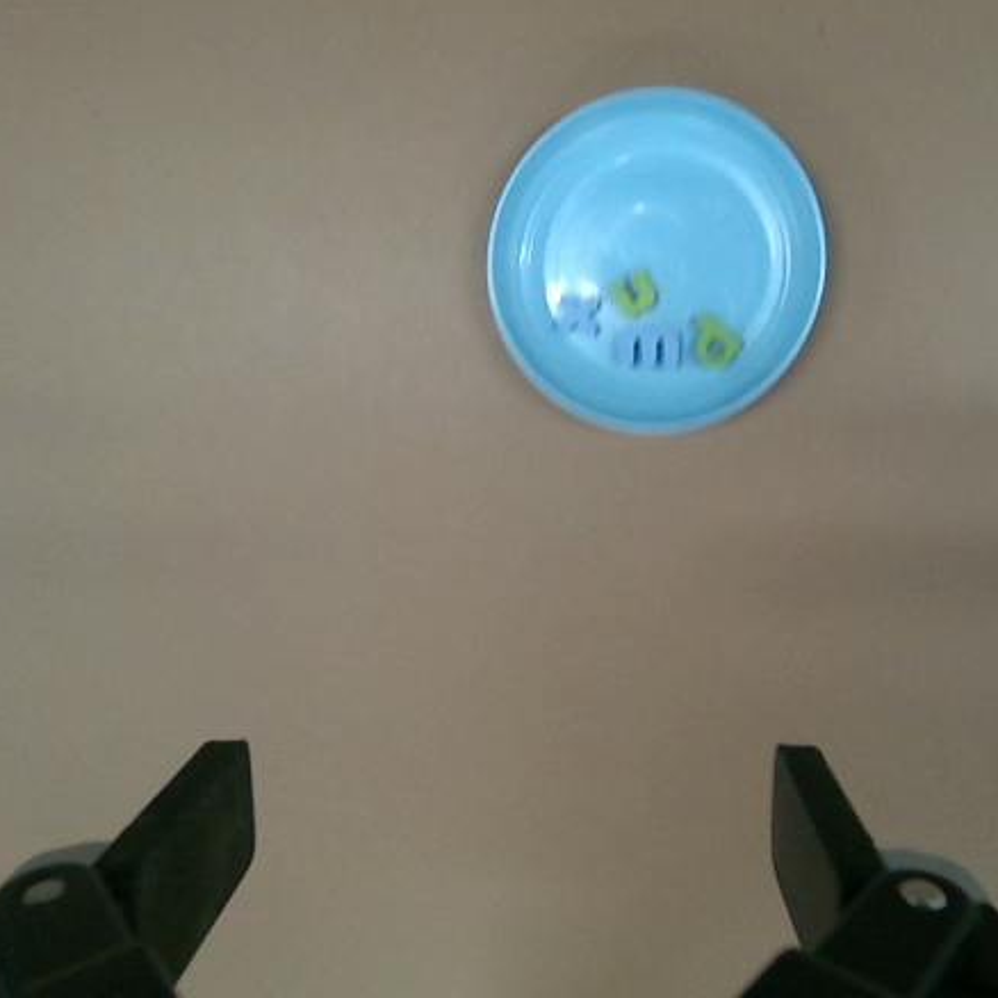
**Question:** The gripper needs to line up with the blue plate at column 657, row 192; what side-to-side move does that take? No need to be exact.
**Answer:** Right 6 cm.

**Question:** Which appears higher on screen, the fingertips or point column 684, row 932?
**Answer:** The fingertips.

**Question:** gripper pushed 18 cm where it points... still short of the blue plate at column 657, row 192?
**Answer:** Yes.

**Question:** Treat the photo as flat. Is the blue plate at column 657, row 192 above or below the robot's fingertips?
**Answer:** Above.

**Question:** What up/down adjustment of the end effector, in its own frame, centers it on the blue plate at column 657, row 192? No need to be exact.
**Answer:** Up 19 cm.

